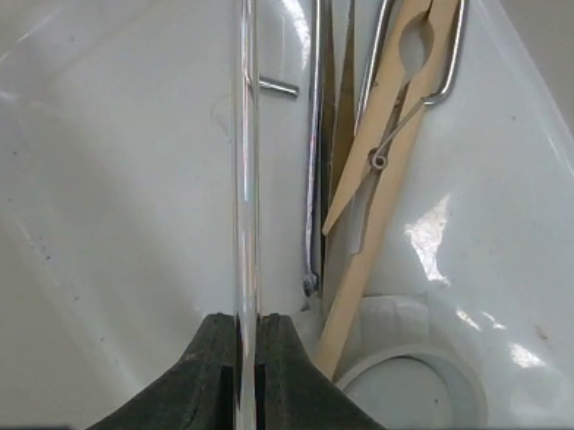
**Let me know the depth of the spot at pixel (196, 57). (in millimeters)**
roughly 208 millimeters

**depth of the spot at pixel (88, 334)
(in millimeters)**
roughly 222 millimeters

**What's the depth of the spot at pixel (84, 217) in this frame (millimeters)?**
roughly 216 millimeters

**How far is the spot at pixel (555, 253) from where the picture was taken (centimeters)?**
roughly 20.6 centimeters

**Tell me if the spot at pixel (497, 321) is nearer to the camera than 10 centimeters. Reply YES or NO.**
NO

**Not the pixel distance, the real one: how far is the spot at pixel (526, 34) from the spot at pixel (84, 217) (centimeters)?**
roughly 17.0 centimeters

